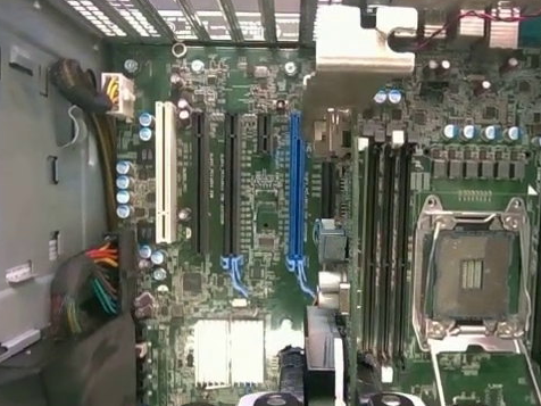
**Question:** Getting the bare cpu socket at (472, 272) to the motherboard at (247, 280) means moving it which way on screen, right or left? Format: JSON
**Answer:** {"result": "left"}

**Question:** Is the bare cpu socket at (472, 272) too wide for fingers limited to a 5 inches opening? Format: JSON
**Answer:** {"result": false}

